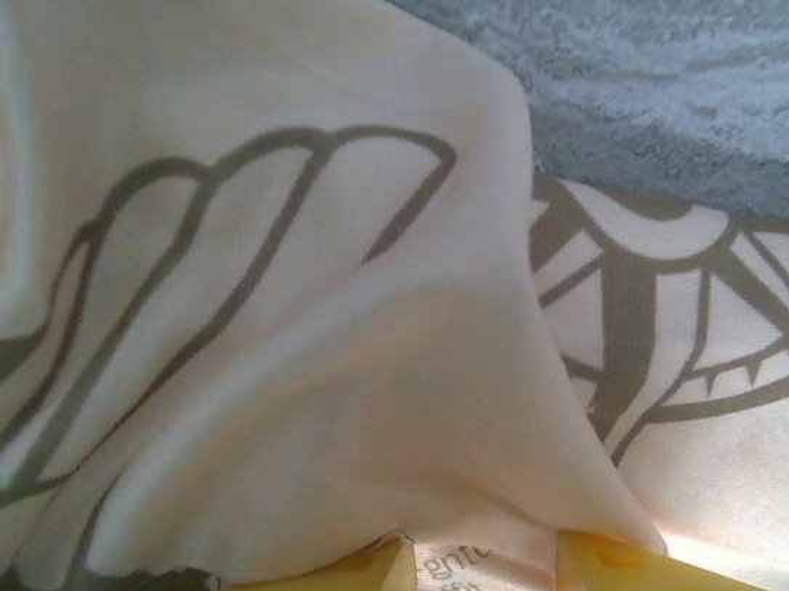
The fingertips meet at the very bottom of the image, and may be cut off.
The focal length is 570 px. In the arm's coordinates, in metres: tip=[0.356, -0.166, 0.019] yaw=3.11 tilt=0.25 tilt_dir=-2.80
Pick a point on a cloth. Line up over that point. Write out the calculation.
Cloth: at (308, 325)
Spot straight below the gripper: (476, 554)
Error right in the image ≈ -0.022 m
Error up in the image ≈ 0.042 m
Image right, in the arm's axes = (cos(yaw), sin(yaw)) = (cos(3.11), sin(3.11)) = (-1.000, 0.032)
Image up, in the arm's axes = (-sin(yaw), cos(yaw)) = (-0.032, -1.000)
Move = error right × image right + error up × image up = -0.022 × (-1.000, 0.032) + 0.042 × (-0.032, -1.000) = (0.021, -0.043) m
New position = tip + move = (0.356, -0.166) + (0.021, -0.043) = (0.377, -0.209) m
Distance to move = √(0.021² + (-0.043)²) = 0.048 m
Lined up to begin with (within 0.02 m)? 0.048 ≥ 0.02, so no
